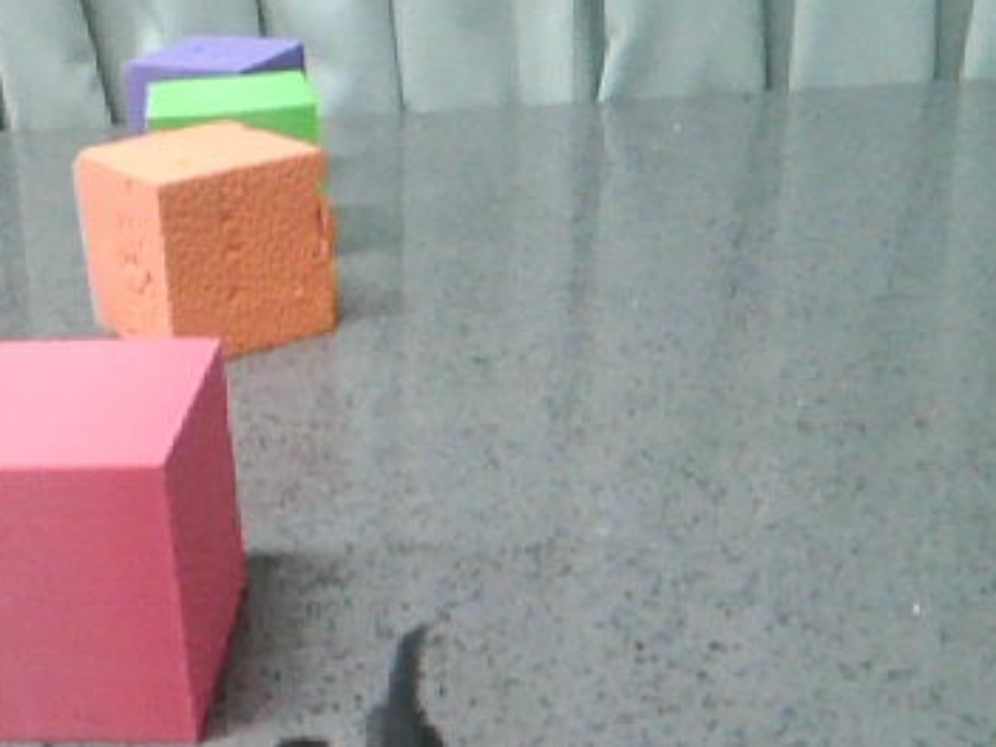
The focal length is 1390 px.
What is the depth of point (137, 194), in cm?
42.7
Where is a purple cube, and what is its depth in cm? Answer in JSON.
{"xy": [194, 58], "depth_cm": 61.1}
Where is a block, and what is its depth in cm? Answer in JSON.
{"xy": [38, 492], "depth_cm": 24.8}
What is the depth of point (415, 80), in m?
0.76
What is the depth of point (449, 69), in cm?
75.6
